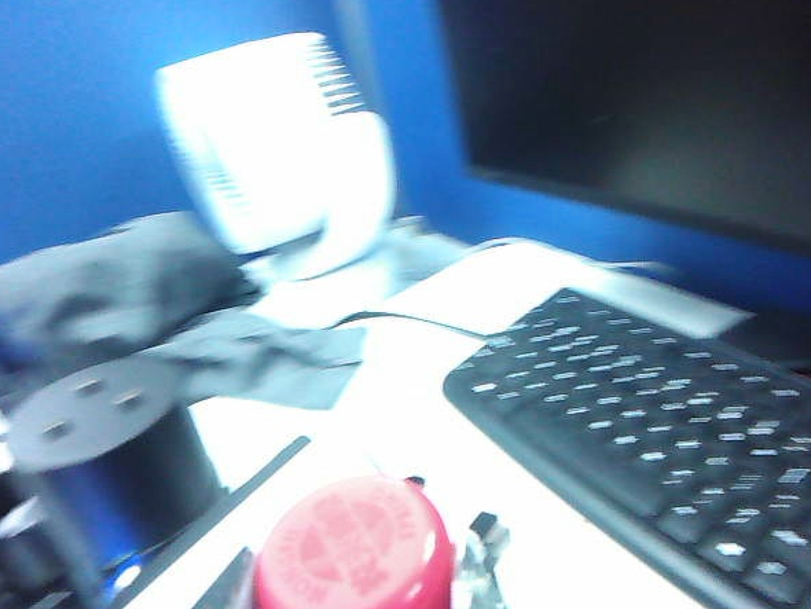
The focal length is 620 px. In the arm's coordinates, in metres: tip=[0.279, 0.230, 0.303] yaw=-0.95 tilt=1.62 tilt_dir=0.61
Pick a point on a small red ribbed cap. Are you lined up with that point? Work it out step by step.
Small red ribbed cap: pixel (353, 561)
Spot straight below the gripper: (355, 553)
Gap right in the picture ~ 0.001 m
Gap up in the picture ~ -0.003 m
Picture right, in the arm's axes = (cos(yaw), sin(yaw)) = (cos(-0.95), sin(-0.95)) = (0.582, -0.813)
Picture up, in the arm's axes = (-sin(yaw), cos(yaw)) = (0.813, 0.582)
Move = gap right * picture right + gap up * picture up = 0.001 * (0.582, -0.813) + (-0.003) * (0.813, 0.582) = (-0.002, -0.003) m
Goal = tip + move = (0.279, 0.230) + (-0.002, -0.003) = (0.277, 0.227) m
Length of the move = sqrt((-0.002)**2 + (-0.003)**2) = 0.004 m
Lined up (within 0.02 m)? 0.004 < 0.02, so yes
